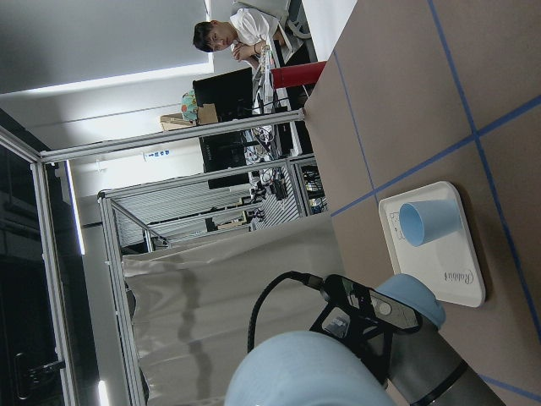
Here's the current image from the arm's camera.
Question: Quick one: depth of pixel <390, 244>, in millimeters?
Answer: 930 millimeters

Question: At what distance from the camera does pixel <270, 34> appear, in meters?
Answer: 2.384 meters

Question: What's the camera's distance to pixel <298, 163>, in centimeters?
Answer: 202.4 centimeters

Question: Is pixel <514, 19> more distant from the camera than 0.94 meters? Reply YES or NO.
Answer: NO

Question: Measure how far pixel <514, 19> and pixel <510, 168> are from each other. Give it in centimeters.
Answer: 19.1 centimeters

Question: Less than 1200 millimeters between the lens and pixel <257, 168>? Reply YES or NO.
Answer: NO

